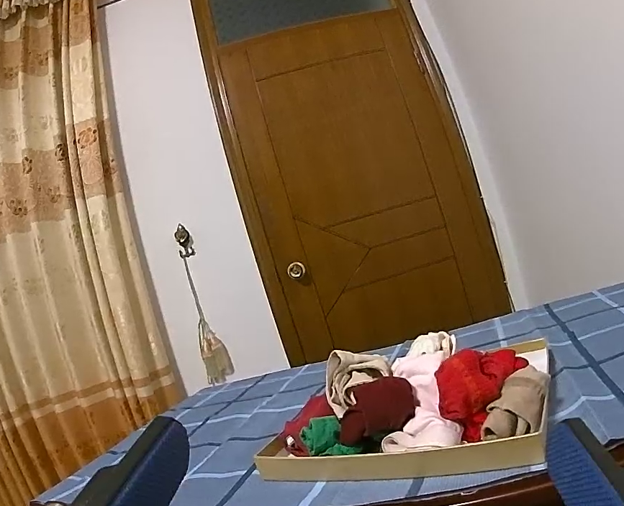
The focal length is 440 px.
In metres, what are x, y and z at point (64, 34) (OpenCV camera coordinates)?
(-1.120, -0.983, 1.570)

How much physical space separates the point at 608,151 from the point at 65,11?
2157 millimetres

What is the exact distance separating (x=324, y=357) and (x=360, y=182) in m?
0.700

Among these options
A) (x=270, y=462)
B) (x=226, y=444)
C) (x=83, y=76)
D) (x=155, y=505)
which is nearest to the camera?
(x=155, y=505)

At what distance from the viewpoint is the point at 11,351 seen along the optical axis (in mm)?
1595

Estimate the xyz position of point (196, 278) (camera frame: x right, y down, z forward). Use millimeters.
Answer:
(-464, 96, 1729)

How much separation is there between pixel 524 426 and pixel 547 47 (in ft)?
3.511

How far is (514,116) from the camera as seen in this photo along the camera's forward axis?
132.7cm

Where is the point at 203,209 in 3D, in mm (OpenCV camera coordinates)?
(-434, -176, 1727)

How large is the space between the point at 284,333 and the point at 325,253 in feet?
1.162

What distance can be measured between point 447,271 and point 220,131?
1069 mm

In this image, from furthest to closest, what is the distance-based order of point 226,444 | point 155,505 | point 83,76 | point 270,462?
point 83,76 > point 226,444 > point 270,462 > point 155,505

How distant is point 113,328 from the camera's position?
156.4 centimetres

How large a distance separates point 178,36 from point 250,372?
4.812ft

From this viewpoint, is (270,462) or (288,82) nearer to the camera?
(270,462)

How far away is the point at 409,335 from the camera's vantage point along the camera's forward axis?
1711mm

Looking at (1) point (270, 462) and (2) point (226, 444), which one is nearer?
(1) point (270, 462)

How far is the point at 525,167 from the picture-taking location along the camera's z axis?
138.6 cm

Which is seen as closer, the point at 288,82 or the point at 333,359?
the point at 333,359

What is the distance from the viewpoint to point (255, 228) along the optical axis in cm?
172.1

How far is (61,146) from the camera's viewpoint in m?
1.603

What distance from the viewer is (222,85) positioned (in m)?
1.715

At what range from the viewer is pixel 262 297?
1725 mm
